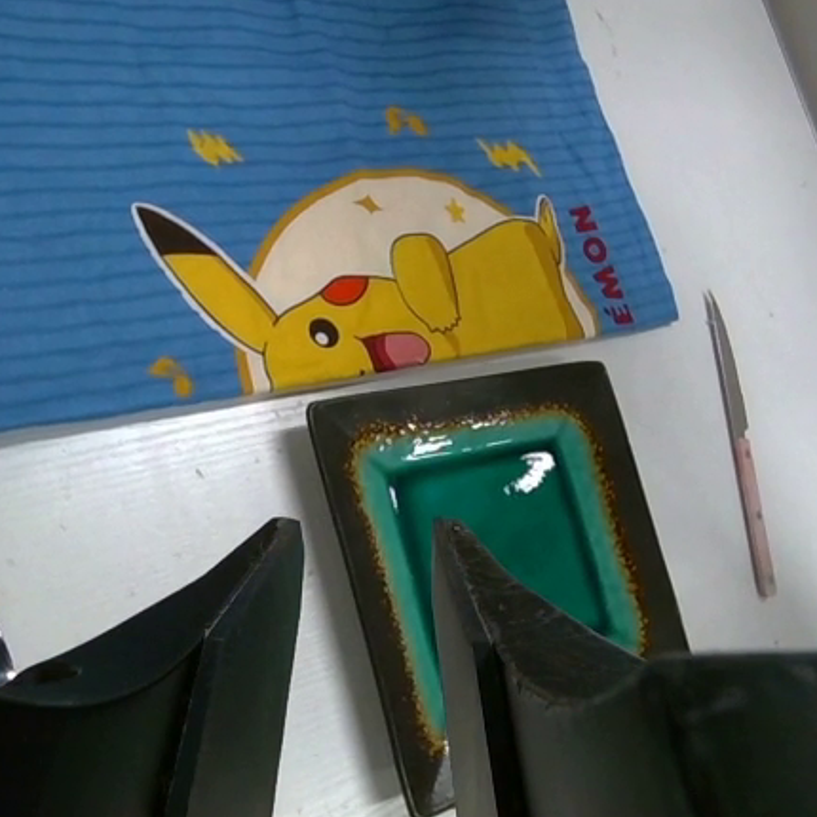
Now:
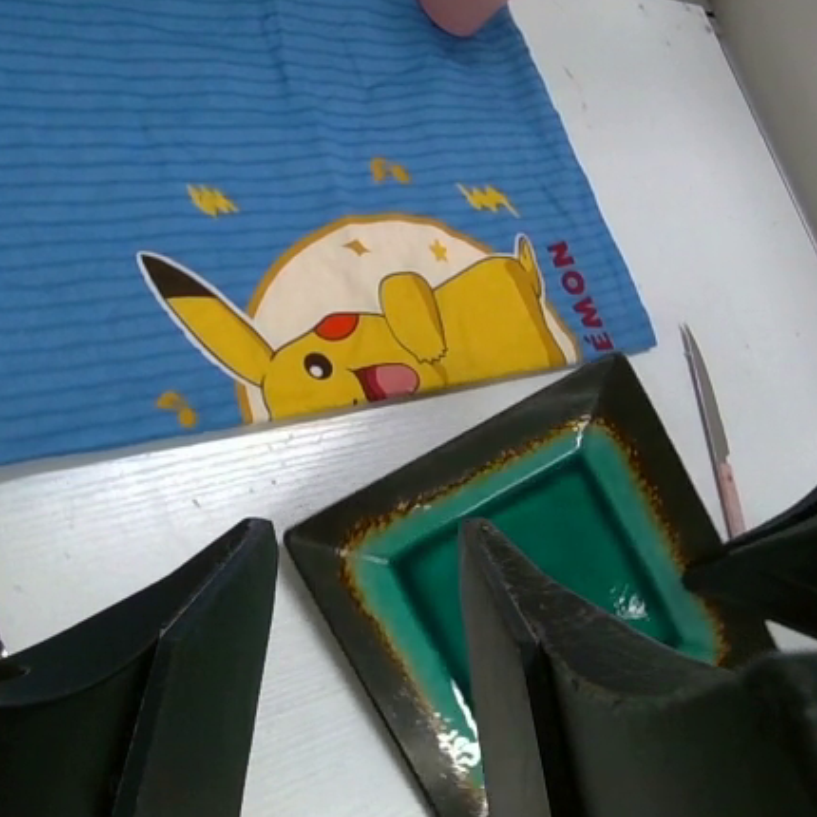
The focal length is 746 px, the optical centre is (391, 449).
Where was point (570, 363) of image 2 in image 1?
[588, 337]
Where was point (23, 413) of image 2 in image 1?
[7, 377]
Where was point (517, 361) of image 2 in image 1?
[533, 333]
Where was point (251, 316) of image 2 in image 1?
[254, 277]
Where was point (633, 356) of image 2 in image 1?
[651, 333]
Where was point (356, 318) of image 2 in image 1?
[365, 282]
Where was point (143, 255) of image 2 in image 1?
[138, 207]
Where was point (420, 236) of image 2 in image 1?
[436, 194]
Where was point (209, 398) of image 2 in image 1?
[207, 365]
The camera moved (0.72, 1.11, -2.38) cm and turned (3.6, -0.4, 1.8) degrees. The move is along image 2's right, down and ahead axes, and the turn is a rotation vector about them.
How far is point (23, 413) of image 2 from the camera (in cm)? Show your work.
In image 1: (7, 377)
Lens distortion: small
Without the rotation = (7, 377) rotated by (-3.6, 0.4, -1.8) degrees = (14, 436)
Disparity in y = 436 − 413 = 23 px
Pixels from centre = 436 − 449 = -13 px
Depth = (focal length × move down − pixels from centre × move ahead) ÷ disparity = (746 × 1.11 − (-13) × (-2.38)) ÷ 23 = (828.06 − 30.94) ÷ 23 = 797.12 ÷ 23 = 34.7 cm
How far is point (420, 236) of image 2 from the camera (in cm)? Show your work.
In image 1: (436, 194)
Lens distortion: small
Without the rotation = (436, 194) rotated by (-3.6, 0.4, -1.8) degrees = (433, 244)
Disparity in x = 433 − 420 = 13 px
Pixels from centre = 433 − 391 = 42 px
Depth = (focal length × move right − pixels from centre × move ahead) ÷ disparity = (746 × 0.72 − 42 × (-2.38)) ÷ 13 = (537.12 − (-99.96)) ÷ 13 = 637.08 ÷ 13 = 49.0 cm
